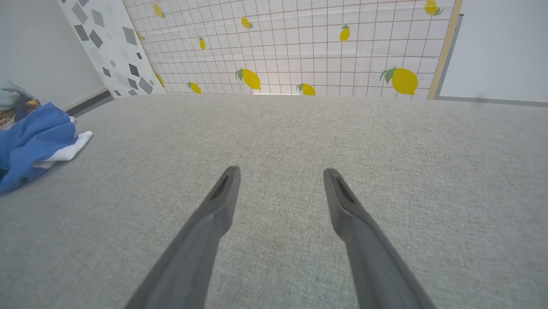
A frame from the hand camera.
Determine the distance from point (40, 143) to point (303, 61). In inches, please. 29.3 inches.
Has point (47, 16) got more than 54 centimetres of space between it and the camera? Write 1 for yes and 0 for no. 1
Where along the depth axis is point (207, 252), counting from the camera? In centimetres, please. 7.1 centimetres.
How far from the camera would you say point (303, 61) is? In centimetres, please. 78.3 centimetres.
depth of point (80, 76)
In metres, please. 1.525 metres.
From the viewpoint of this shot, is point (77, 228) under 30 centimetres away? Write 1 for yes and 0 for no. 1
